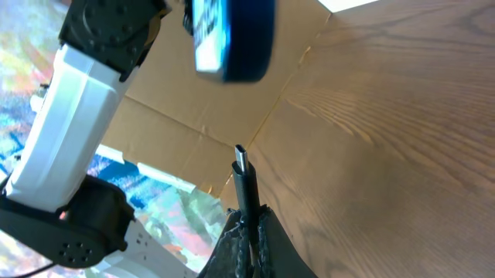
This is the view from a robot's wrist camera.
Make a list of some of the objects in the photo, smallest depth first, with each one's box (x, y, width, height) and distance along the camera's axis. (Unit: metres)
1. brown cardboard sheet: [127, 0, 202, 146]; 0.870 m
2. colorful painted fabric: [0, 0, 225, 278]; 1.047 m

